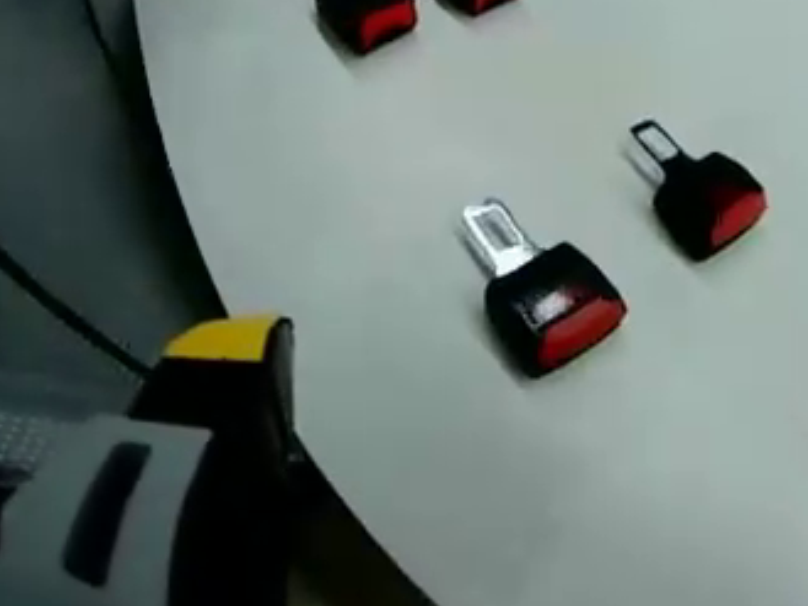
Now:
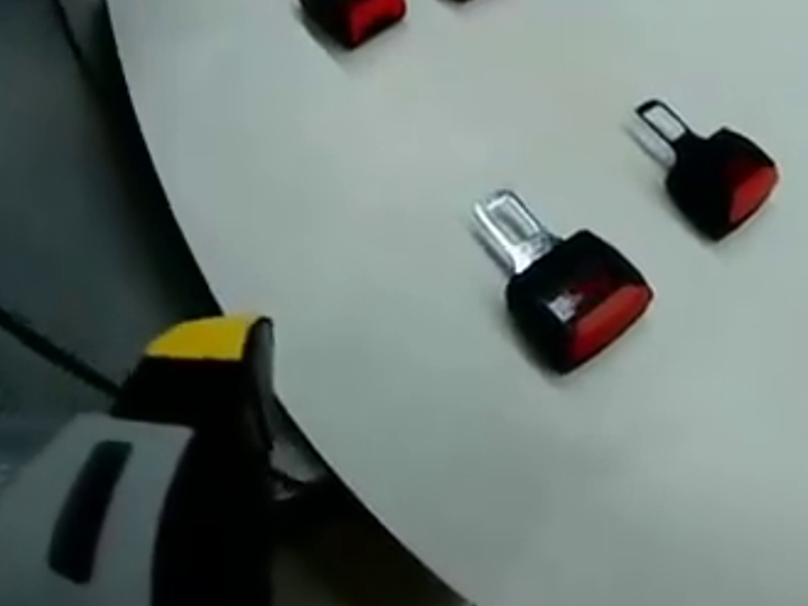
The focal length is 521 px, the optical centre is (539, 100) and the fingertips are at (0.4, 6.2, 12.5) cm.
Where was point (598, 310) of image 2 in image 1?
[570, 320]
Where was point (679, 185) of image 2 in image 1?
[665, 205]
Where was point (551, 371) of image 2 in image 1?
[521, 375]
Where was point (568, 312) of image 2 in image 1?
[541, 320]
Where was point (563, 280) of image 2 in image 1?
[541, 289]
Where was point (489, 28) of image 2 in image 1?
[497, 43]
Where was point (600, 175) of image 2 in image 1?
[589, 191]
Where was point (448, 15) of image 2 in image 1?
[457, 28]
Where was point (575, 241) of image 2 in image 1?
[556, 252]
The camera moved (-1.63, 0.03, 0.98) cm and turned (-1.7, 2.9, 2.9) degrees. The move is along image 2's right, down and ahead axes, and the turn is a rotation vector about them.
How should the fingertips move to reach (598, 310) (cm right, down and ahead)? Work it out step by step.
Same point in image 1: (570, 320)
Lens distortion: small
With the camera's turn undone = (570, 320) rotated by (1.7, -2.9, -2.9) degrees = (554, 300)
Disparity in x = 554 - 598 = -44 px
Pixels from centre = 554 - 539 = 15 px
Depth = (focal length · move right - pixels from centre · move ahead) / disparity = (521 · (-1.63) - 15 · 0.98) / (-44) = (-849.23 - 14.7) / (-44) = -863.93 / (-44) = 19.6 cm
Right of the camera ≈ 2.3 cm
Down from the camera ≈ 8.4 cm
Offset = (right, down, depth) - fingertips = (2.3, 8.4, 19.6) - (0.4, 6.2, 12.5) = (1.9, 2.2, 7.1) cm
If I closed now, would that point be between the fingertips? no
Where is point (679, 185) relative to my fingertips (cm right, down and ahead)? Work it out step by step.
Same point in image 1: (665, 205)
Lens distortion: small
With the camera's turn undone = (665, 205) rotated by (1.7, -2.9, -2.9) degrees = (641, 182)
Disparity in x = 641 - 679 = -38 px
Pixels from centre = 641 - 539 = 102 px
Depth = (focal length · move right - pixels from centre · move ahead) / disparity = (521 · (-1.63) - 102 · 0.98) / (-38) = (-849.23 - 99.96) / (-38) = -949.19 / (-38) = 25.0 cm
Right of the camera ≈ 6.9 cm
Down from the camera ≈ 4.2 cm
Offset = (right, down, depth) - fingertips = (6.9, 4.2, 25.0) - (0.4, 6.2, 12.5) = (6.5, -2.0, 12.5) cm
If I closed now, would that point be between the fingertips? no
